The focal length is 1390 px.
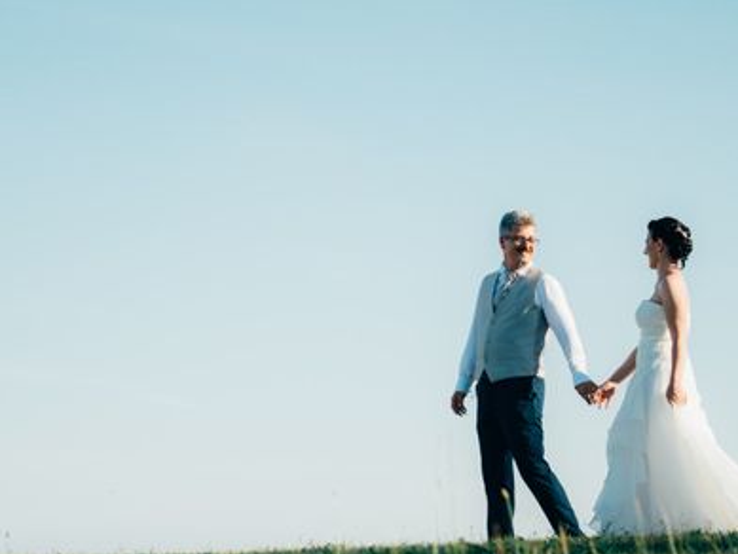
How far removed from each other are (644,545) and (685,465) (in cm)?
220

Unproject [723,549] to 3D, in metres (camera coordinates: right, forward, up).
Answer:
(3.00, 11.83, -2.31)

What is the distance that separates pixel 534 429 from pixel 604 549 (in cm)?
164

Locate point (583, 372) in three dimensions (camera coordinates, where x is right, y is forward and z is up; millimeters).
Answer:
(2089, 13623, -938)

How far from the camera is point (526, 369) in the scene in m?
13.4

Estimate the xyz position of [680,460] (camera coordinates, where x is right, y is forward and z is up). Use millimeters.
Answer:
(3155, 14189, -1862)

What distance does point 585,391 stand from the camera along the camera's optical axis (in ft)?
45.0

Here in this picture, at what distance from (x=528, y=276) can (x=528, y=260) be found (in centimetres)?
18

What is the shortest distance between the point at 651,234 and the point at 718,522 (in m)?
2.98

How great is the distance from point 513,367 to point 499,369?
0.47ft

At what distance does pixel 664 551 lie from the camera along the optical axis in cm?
1186

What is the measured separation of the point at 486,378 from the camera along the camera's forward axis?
13654 millimetres

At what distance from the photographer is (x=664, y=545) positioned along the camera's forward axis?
12273 mm

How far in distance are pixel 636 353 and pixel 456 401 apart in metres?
2.10

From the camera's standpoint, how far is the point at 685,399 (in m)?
14.3

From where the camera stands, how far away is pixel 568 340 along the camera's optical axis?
13.5 m

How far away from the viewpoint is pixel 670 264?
14.1 m

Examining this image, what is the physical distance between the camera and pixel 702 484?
1421 cm
